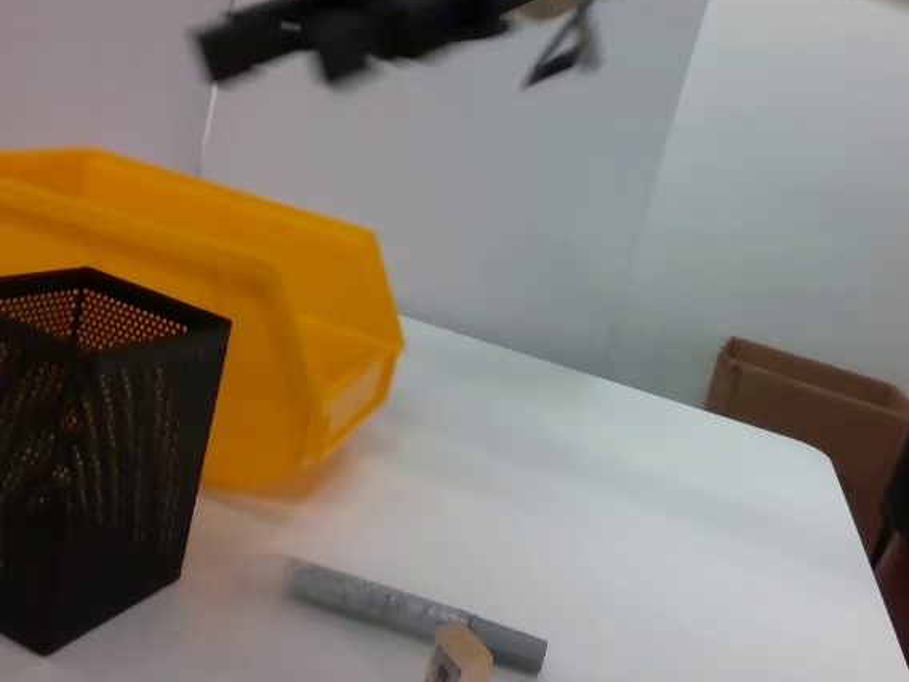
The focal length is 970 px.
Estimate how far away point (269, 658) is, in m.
0.355
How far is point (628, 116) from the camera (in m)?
0.832
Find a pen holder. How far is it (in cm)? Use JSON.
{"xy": [96, 466], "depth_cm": 31.8}
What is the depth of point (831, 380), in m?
2.741
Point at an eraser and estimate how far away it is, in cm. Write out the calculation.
Location: (456, 655)
Endpoints: (434, 653), (490, 653)
Apparent size = 490 - 434 = 56 px
Actual size ~ 2.0 cm
Depth = focal length * actual size / apparent size = 970 * 2.0 / 56 = 34.6 cm
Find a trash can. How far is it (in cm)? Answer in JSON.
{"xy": [258, 348], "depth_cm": 43.9}
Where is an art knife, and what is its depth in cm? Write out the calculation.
Location: (402, 607)
Endpoints: (285, 575), (542, 657)
Apparent size = sqrt((542 - 285)**2 + (657 - 575)**2) = 270 px
Actual size ~ 10.8 cm
Depth = focal length * actual size / apparent size = 970 * 10.8 / 270 = 38.8 cm
